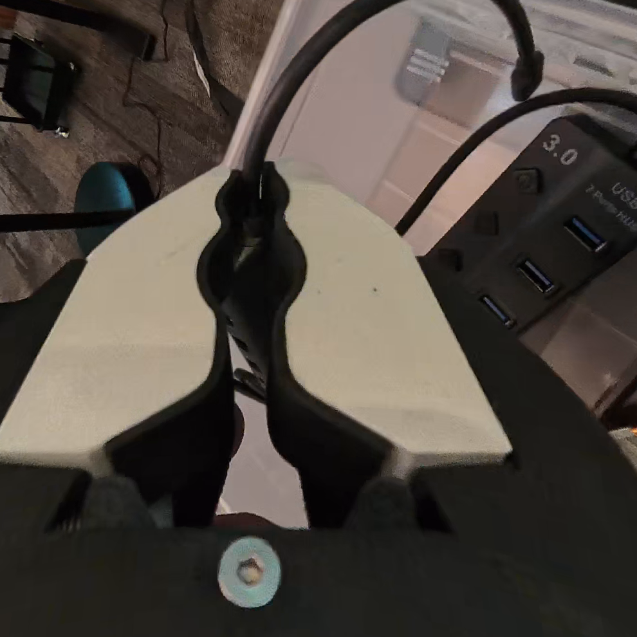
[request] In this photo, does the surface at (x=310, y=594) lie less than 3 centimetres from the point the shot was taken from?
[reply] no
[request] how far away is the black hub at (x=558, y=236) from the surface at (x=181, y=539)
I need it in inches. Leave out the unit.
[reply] 6.7
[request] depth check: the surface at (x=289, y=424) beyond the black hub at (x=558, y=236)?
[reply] no
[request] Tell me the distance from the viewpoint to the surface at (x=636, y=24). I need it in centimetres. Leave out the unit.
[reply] 11.3
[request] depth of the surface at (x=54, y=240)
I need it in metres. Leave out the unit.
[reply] 1.903
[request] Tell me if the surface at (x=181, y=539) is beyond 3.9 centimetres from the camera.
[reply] yes
